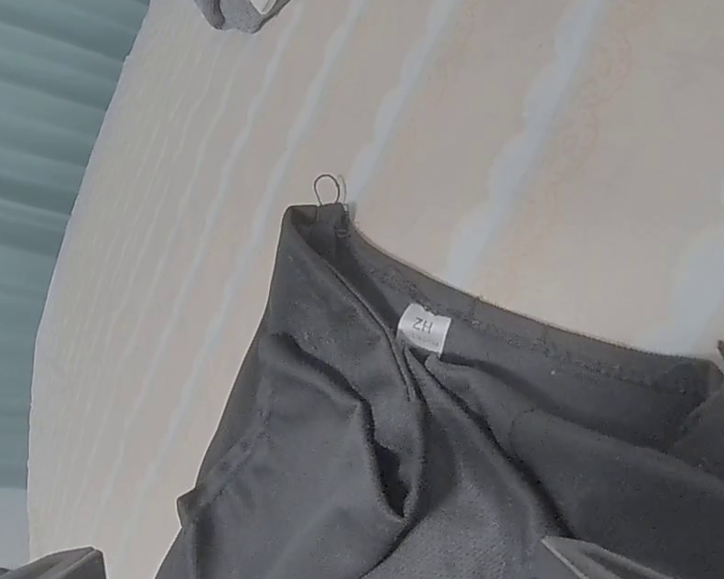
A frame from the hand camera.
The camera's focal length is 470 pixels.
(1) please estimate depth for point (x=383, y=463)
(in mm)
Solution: 159 millimeters
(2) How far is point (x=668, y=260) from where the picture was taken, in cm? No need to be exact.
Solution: 12 centimeters
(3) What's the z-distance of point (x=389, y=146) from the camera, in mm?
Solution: 214 millimeters
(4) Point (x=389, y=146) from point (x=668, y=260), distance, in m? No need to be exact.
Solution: 0.13 meters
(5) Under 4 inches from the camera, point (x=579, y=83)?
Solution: No
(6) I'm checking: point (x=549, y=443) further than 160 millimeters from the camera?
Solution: No
